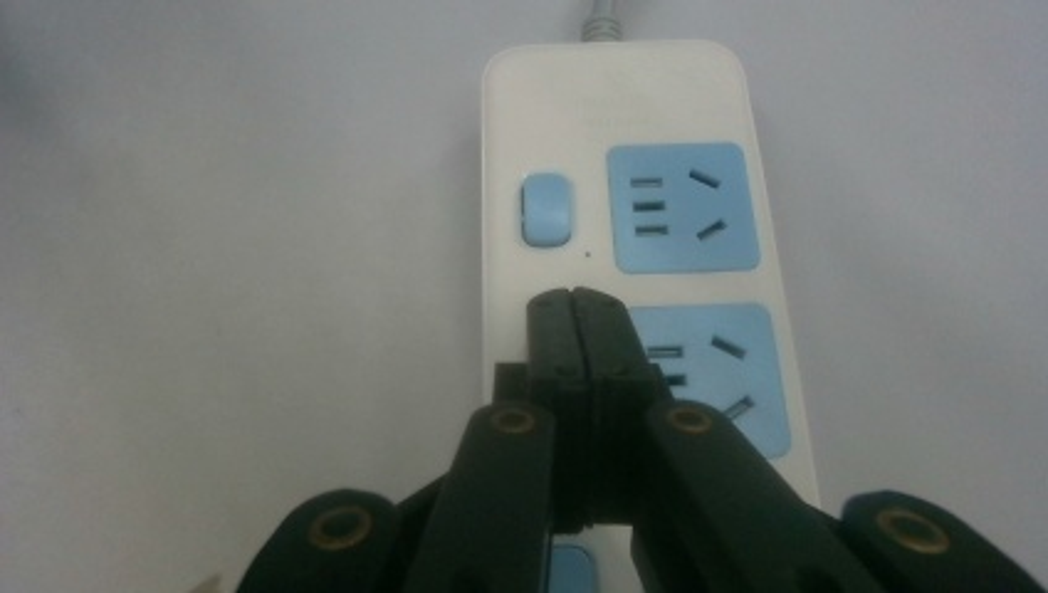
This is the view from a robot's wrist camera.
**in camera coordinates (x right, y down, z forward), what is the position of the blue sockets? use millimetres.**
(38, -23, 131)

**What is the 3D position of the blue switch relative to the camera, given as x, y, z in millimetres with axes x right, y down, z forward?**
(5, -21, 130)

